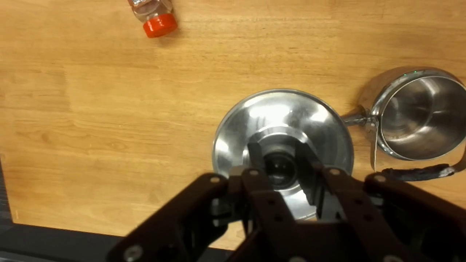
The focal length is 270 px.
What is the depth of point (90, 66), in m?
0.411
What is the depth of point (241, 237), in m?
0.463
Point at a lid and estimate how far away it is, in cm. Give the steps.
Location: (280, 116)
Opposite edges: (215, 133), (348, 131)
Size in the image = sqrt((348 - 215)^2 + (133 - 131)^2) = 133 px
Actual size ≈ 8.6 cm
Depth = focal length * actual size / size in the image = 270 * 8.6 / 133 = 17.5 cm
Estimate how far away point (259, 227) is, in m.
0.086
